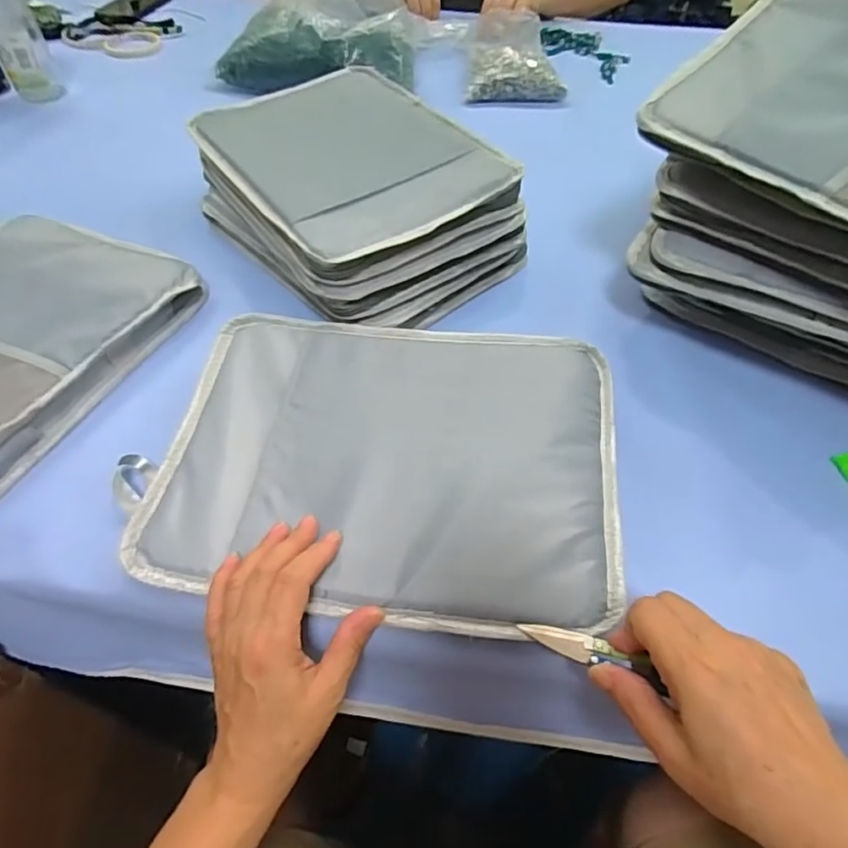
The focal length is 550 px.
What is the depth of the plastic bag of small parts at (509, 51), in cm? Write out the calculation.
Opposite edges: (465, 87), (566, 88)
Actual size ~ 16.3 cm
Size in pixels = sqrt((566 - 465)**2 + (88 - 87)**2) = 101 px
Depth = focal length * actual size / size in pixels = 550 * 16.3 / 101 = 88.8 cm
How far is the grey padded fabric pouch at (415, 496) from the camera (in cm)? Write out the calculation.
Opposite edges: (122, 534), (623, 572)
Actual size ~ 36.0 cm
Size in pixels = sqrt((623 - 122)**2 + (572 - 534)**2) = 502 px
Depth = focal length * actual size / size in pixels = 550 * 36.0 / 502 = 39.4 cm
